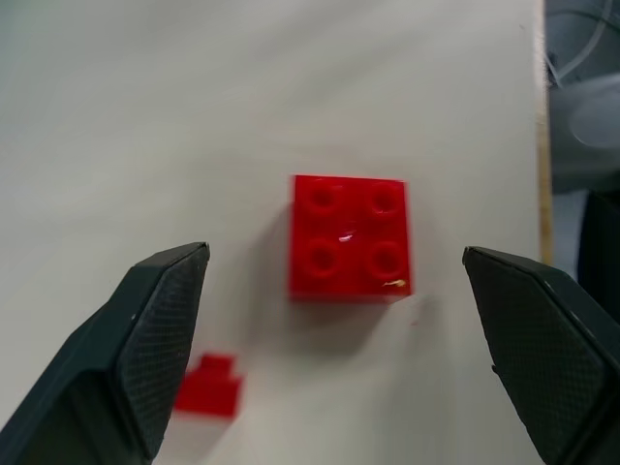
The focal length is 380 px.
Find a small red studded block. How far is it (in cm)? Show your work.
Location: (350, 234)
Edge pixels: (290, 237), (407, 241)
Span in pixels = √((407 - 290)² + (241 - 237)²) = 117 px
Actual span ≈ 3.2 cm
Depth = focal length × actual span / span in pixels = 380 × 3.2 / 117 = 10.4 cm
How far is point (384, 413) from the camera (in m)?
0.105
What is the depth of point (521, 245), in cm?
11.9
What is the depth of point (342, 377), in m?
0.109
